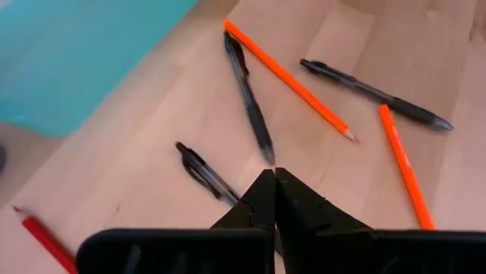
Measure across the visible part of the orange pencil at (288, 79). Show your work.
Real span ≈ 17.0 cm
Edge pixels: (224, 21), (357, 141)
Apparent span = √((357 - 224)² + (141 - 21)²) = 179 px
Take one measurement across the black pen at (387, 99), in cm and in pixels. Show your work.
Real span ≈ 14.2 cm
Edge pixels: (300, 60), (452, 129)
Apparent span = √((452 - 300)² + (129 - 60)²) = 167 px
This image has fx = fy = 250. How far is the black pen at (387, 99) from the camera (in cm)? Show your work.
Distance from the camera = focal length · real span / apparent span = 250 · 14.2 / 167 = 21.3 cm
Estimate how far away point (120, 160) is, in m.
0.188
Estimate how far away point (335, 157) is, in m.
0.197
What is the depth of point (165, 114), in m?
0.206
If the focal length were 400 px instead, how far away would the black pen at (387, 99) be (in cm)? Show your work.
Distance from the camera = focal length · real span / apparent span = 400 · 14.2 / 167 = 34.0 cm
